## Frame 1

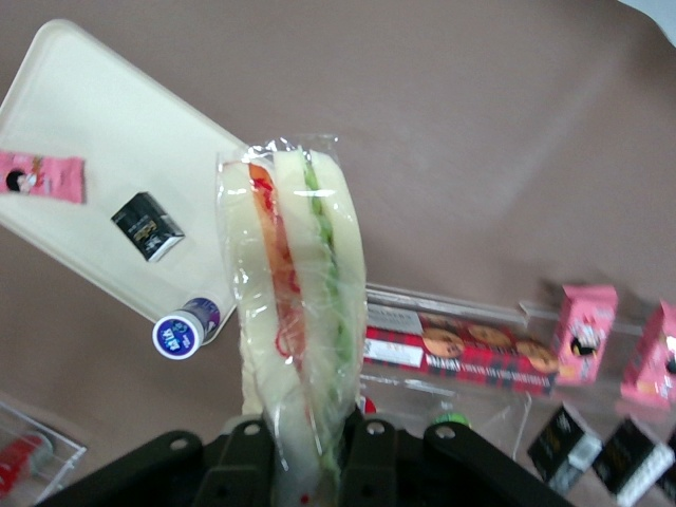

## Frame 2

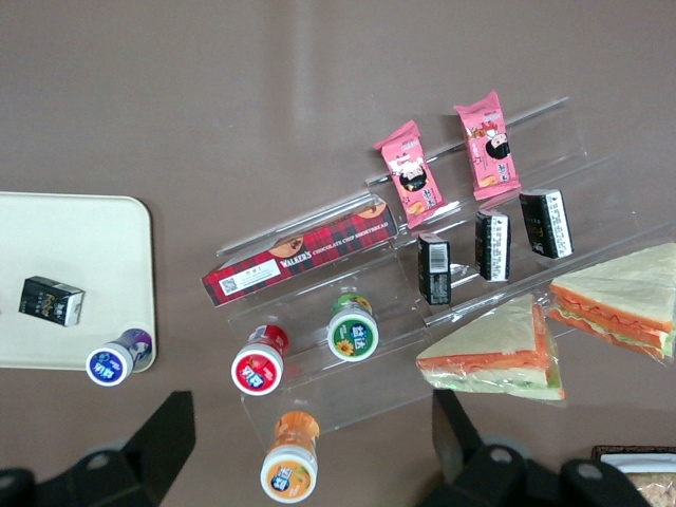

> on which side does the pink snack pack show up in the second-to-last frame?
Left.
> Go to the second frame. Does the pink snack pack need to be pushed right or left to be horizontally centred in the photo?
Left.
